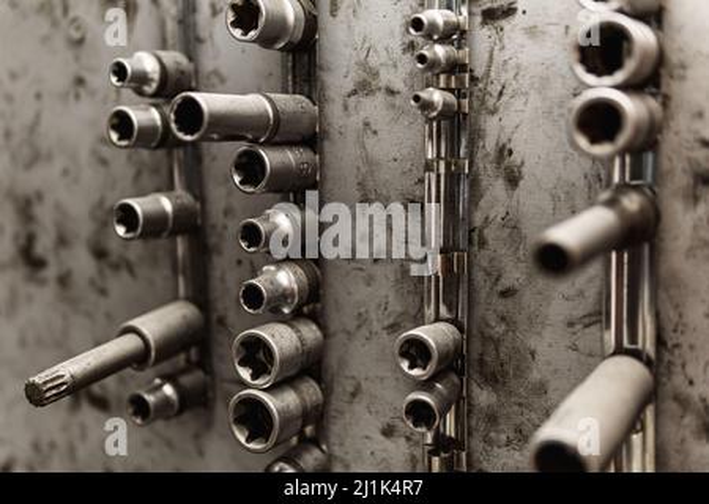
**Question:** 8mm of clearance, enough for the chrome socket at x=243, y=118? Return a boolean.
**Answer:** false

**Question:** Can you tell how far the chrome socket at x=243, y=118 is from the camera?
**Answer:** 49.3cm

